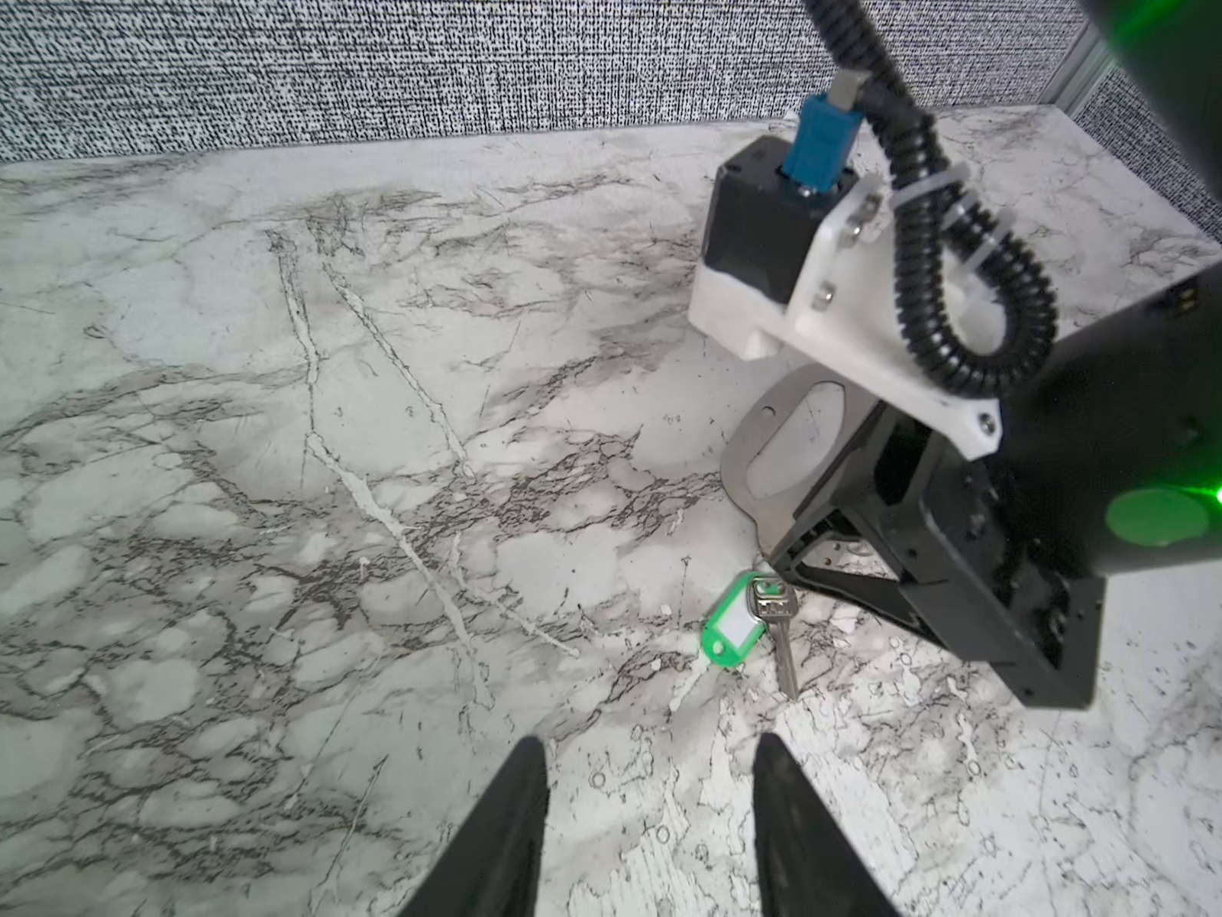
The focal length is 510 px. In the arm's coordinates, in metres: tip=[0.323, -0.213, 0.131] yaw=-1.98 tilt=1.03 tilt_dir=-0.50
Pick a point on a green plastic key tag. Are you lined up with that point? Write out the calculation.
Green plastic key tag: at (734, 632)
Spot straight below the gripper: (596, 792)
Gap right in the picture ≈ 0.061 m
Gap up in the picture ≈ 0.059 m
Picture right, in the arm's axes = (cos(yaw), sin(yaw)) = (cos(-1.98), sin(-1.98)) = (-0.398, -0.917)
Picture up, in the arm's axes = (-sin(yaw), cos(yaw)) = (0.917, -0.398)
Move = gap right * picture right + gap up * picture up = 0.061 * (-0.398, -0.917) + 0.059 * (0.917, -0.398) = (0.030, -0.079) m
Goal = tip + move = (0.323, -0.213) + (0.030, -0.079) = (0.353, -0.292) m
Distance to move = sqrt(0.030^2 + (-0.079)^2) = 0.085 m
Lined up (within 0.02 m)? 0.085 >= 0.02, so no
